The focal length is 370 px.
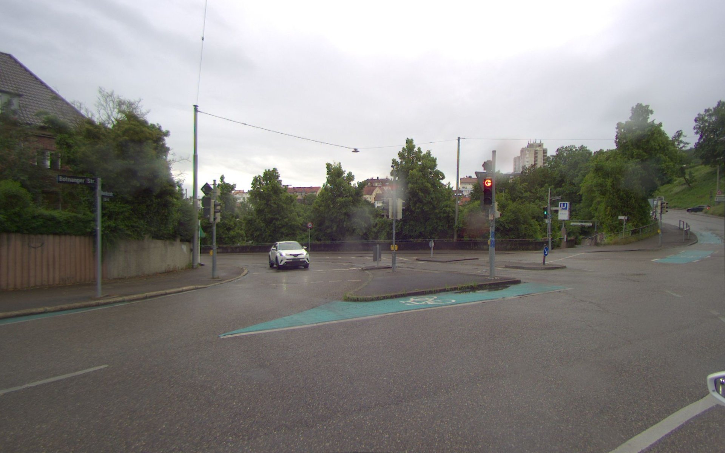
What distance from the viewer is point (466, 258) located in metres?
20.3

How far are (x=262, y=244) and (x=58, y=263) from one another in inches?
1253

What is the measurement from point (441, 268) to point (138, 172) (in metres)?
11.9

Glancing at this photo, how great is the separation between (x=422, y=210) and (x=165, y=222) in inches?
905

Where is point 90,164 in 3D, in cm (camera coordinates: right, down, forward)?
(-941, -212, 1272)

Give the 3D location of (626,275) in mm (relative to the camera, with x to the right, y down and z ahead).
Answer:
(8665, 1466, 12342)

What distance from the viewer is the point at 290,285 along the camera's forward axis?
1158 cm

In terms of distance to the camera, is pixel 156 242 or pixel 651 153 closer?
pixel 156 242

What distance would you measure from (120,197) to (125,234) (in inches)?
56.3

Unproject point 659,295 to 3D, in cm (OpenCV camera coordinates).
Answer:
(695, 149, 877)

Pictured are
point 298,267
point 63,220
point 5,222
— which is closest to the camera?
point 5,222

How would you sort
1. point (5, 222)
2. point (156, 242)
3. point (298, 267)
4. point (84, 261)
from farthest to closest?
point (298, 267) → point (156, 242) → point (84, 261) → point (5, 222)

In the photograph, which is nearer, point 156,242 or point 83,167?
point 83,167

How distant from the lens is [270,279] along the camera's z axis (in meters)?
13.7

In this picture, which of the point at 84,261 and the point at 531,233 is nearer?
the point at 84,261

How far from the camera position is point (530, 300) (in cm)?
816

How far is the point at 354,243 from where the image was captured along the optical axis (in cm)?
3792

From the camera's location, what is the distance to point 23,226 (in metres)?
11.0

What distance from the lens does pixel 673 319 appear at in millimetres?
6376

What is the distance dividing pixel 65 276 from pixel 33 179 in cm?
877

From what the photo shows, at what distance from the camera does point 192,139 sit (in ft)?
69.0

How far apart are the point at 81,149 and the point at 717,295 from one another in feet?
58.4

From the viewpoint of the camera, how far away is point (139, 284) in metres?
11.6
